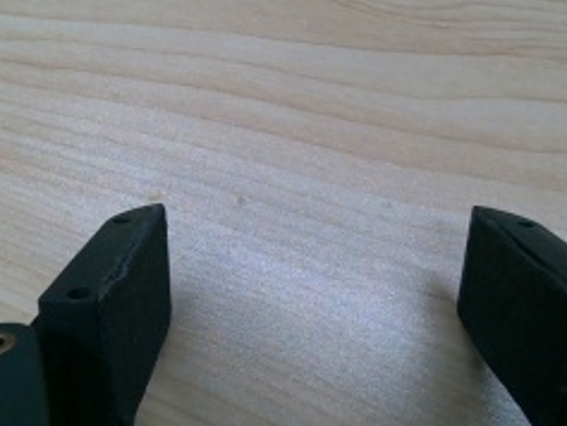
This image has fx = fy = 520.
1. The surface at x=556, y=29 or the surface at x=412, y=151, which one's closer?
The surface at x=412, y=151
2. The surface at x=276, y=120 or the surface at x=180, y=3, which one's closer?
The surface at x=276, y=120
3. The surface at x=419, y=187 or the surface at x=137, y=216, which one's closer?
The surface at x=137, y=216
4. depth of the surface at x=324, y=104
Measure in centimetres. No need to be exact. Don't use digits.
Thirteen centimetres
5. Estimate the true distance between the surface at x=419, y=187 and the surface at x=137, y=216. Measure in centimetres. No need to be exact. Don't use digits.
Seven centimetres
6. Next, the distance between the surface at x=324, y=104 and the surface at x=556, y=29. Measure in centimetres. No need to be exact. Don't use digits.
Seven centimetres
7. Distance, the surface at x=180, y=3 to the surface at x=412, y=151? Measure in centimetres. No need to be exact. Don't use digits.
Eight centimetres
